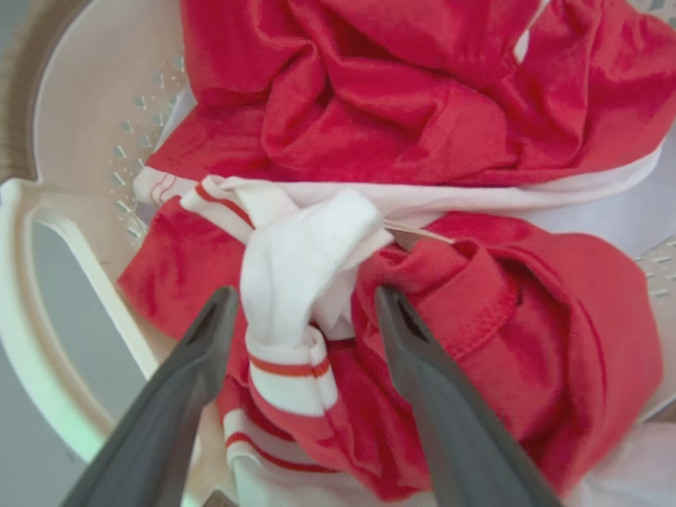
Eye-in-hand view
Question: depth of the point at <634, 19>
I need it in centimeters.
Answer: 14.9 centimeters

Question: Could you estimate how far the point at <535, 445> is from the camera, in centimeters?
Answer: 9.0 centimeters

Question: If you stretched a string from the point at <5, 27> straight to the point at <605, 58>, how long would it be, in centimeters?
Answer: 44.0 centimeters

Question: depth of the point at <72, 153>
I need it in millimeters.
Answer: 124 millimeters

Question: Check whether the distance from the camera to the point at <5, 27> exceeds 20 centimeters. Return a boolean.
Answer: True

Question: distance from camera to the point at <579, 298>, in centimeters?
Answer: 8.9 centimeters

